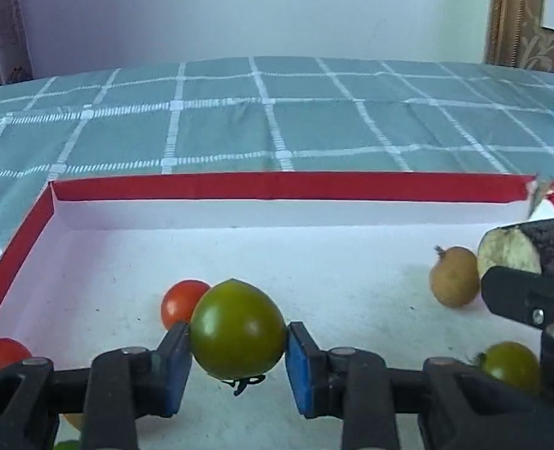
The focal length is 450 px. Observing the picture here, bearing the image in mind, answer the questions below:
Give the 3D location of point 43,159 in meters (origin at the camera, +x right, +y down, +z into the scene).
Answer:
(-0.196, -0.056, 0.340)

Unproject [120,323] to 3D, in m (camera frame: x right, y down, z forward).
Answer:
(-0.075, 0.048, 0.204)

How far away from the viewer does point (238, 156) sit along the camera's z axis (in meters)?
0.347

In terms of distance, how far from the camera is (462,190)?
266 mm

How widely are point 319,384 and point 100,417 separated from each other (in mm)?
52

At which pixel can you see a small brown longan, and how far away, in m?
(454,276), 0.208 m

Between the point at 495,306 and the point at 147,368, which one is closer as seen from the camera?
the point at 147,368

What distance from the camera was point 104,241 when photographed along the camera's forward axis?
25.4 cm

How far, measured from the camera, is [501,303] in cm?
15.1

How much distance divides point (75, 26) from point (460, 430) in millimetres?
1279

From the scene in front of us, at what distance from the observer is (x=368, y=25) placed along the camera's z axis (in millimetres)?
993

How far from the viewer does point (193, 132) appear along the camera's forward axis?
15.00 inches

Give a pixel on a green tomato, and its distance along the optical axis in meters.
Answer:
[236, 336], 0.137 meters

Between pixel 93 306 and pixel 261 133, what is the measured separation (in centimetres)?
22.3

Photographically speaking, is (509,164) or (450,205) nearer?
(450,205)

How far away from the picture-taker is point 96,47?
1086mm

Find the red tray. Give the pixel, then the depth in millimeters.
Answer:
(290,188), 260 millimeters

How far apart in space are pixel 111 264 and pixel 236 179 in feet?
0.281

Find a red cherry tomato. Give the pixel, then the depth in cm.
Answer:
(181, 300), 19.0 cm

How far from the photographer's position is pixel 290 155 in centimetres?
35.2

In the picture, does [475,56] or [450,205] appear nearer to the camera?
[450,205]
